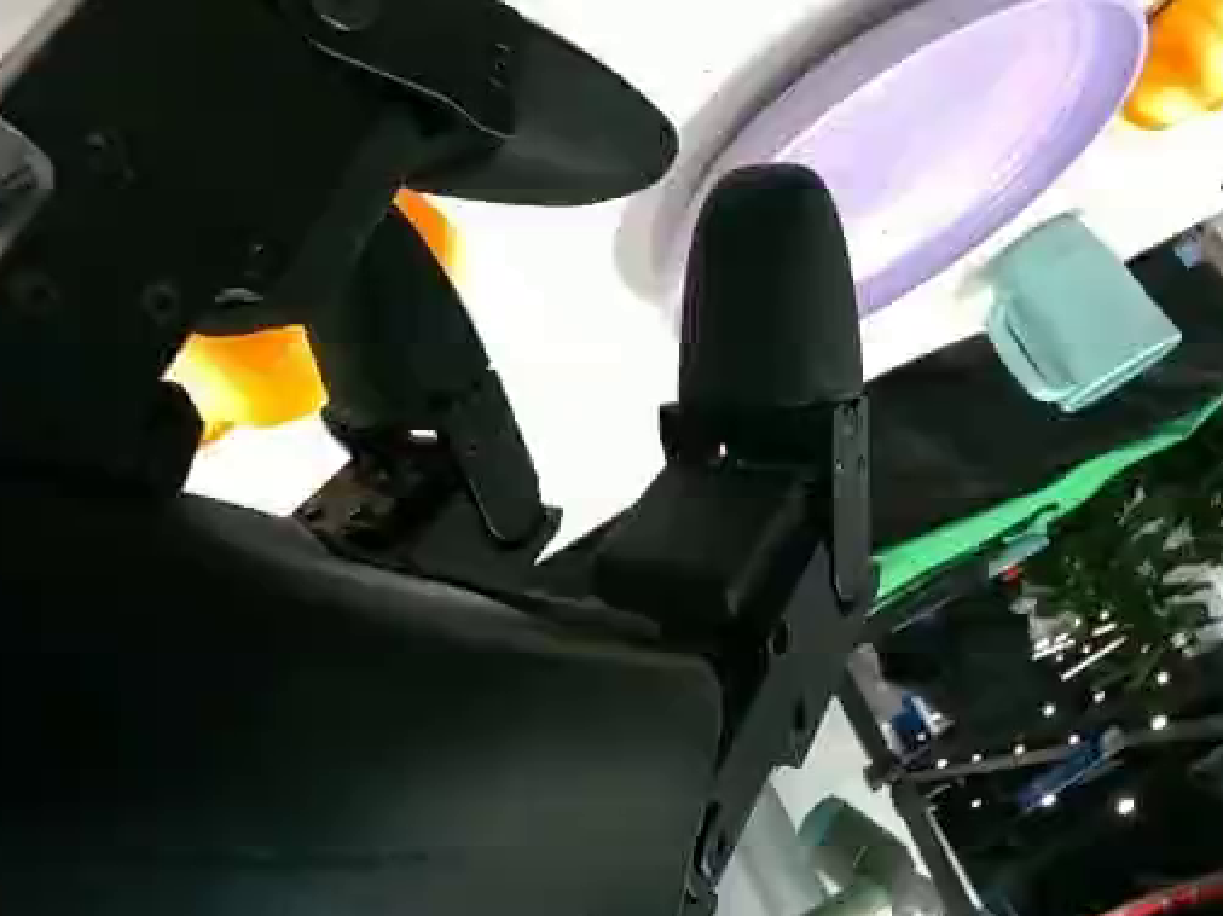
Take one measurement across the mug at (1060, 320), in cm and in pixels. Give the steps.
True size ≈ 8.8 cm
Opposite edges: (1004, 366), (1127, 268)
Apparent size = √((1127 - 1004)² + (366 - 268)²) = 157 px
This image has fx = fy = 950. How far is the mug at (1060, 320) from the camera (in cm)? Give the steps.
Distance from the camera = focal length × true size / apparent size = 950 × 8.8 / 157 = 53.2 cm
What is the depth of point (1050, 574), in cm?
416.2
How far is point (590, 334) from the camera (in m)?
0.360
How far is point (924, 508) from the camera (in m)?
0.972
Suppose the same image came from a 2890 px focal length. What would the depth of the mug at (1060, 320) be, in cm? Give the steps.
Distance from the camera = focal length × true size / apparent size = 2890 × 8.8 / 157 = 162.0 cm
